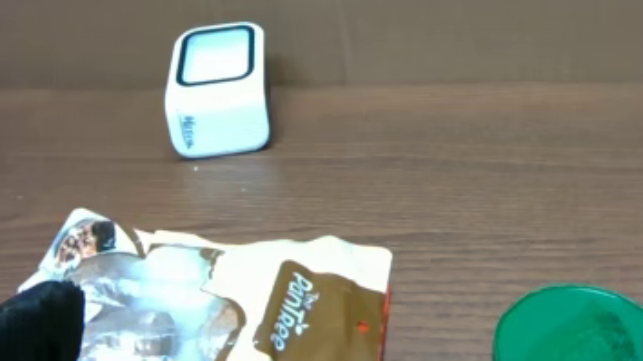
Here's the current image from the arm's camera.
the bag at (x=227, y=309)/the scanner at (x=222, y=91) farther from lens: scanner
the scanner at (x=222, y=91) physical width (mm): 91
